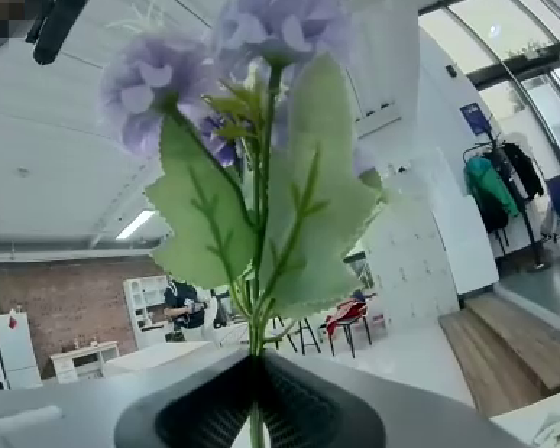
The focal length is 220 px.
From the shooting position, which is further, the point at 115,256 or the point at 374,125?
the point at 115,256

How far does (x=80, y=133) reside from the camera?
1.605 metres

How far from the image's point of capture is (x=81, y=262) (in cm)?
326.3

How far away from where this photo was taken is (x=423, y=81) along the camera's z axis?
276.0 cm

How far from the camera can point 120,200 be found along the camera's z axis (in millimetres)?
2855

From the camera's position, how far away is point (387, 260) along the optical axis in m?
2.496

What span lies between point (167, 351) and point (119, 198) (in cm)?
259.7

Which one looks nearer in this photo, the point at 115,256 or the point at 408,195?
the point at 408,195

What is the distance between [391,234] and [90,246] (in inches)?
202.84

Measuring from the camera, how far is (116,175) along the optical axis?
2424 millimetres

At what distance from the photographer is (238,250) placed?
0.104 m

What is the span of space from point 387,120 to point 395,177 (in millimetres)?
1044

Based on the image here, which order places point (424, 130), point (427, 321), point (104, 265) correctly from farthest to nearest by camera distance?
point (104, 265) > point (424, 130) > point (427, 321)

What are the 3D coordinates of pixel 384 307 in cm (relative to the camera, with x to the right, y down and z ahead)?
(128.8, 98.9, 244.4)

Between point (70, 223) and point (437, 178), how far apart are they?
567.3cm

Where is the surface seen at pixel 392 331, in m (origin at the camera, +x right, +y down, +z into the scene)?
(1.408, 1.286, 2.356)

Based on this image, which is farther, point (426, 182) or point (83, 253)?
point (83, 253)

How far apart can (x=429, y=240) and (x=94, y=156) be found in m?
3.947

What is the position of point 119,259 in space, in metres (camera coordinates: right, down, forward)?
(-3.387, 0.696, 3.889)

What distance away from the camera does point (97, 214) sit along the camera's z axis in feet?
9.936

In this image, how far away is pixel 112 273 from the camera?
3666 mm

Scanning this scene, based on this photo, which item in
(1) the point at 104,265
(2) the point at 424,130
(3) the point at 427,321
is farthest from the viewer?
(1) the point at 104,265

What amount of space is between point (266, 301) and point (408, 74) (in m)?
3.018
